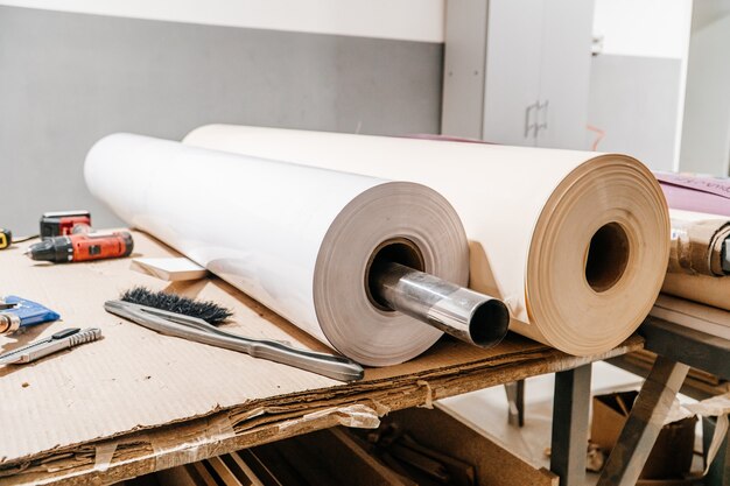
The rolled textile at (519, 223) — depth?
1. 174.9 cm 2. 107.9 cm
2. 107.9 cm

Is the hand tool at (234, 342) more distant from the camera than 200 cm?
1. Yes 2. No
2. No

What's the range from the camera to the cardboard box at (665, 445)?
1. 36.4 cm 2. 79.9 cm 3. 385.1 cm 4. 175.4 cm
4. 175.4 cm

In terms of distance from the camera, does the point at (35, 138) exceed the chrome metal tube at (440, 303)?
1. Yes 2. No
1. Yes

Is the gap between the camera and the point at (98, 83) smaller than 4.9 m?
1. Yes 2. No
1. Yes

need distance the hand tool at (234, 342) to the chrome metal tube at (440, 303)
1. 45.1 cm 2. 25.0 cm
2. 25.0 cm

